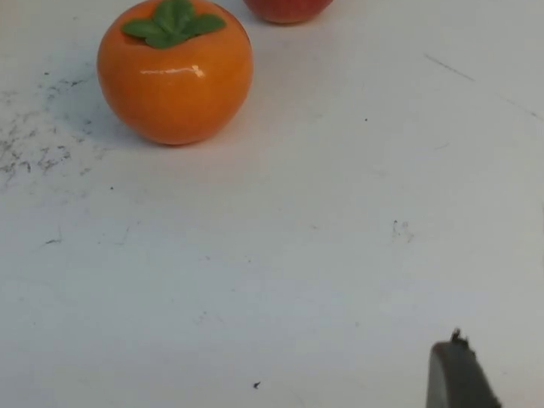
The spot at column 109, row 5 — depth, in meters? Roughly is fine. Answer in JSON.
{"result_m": 0.52}
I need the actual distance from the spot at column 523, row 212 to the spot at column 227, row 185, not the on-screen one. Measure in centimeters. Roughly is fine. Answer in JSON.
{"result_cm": 15}
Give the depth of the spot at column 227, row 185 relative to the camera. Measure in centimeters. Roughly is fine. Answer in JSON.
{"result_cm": 36}
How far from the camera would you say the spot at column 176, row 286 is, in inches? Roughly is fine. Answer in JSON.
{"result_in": 12}
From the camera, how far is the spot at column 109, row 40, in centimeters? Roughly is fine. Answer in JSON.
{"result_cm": 36}
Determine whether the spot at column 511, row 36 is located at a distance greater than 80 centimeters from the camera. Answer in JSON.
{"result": false}
